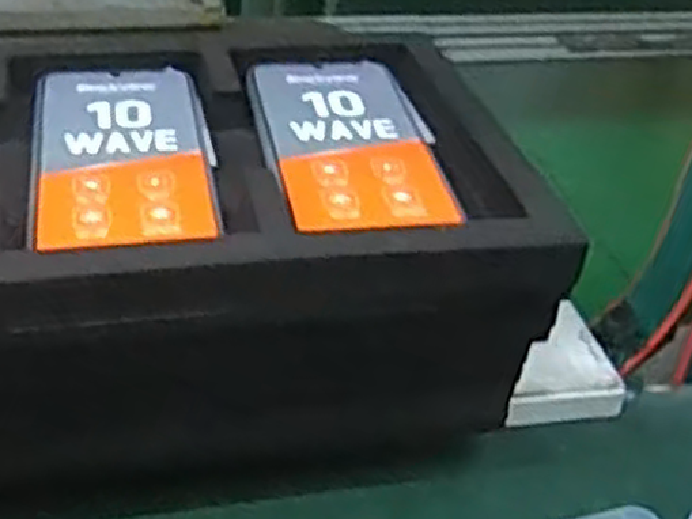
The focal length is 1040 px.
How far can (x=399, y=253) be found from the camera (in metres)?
0.415

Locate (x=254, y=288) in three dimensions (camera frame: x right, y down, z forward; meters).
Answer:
(-0.036, 0.011, 0.407)

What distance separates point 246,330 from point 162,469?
0.102 meters

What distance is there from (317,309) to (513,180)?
0.364 ft

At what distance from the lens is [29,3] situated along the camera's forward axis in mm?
932

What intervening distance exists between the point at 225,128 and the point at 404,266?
0.151 metres

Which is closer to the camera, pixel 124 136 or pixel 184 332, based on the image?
pixel 184 332

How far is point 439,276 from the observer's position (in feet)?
1.385

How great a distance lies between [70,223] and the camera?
16.82 inches

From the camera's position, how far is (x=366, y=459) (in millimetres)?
503

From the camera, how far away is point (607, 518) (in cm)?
47.9

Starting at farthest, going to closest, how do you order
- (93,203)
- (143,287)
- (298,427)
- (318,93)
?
1. (318,93)
2. (298,427)
3. (93,203)
4. (143,287)

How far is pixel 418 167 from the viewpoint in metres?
0.486

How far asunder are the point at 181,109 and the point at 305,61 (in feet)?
0.276

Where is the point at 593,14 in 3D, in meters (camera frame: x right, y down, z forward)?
(0.254, -0.252, 1.064)

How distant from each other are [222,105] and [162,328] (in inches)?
6.24

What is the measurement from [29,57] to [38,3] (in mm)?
445

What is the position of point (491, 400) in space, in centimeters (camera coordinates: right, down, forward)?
(6.9, 6.7, 50.0)

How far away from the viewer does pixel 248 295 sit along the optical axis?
1.343 ft

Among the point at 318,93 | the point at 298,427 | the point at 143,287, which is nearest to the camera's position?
the point at 143,287

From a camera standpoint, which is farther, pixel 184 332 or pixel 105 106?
pixel 105 106

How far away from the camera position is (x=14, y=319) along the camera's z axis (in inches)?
15.03

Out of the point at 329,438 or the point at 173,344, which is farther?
the point at 329,438
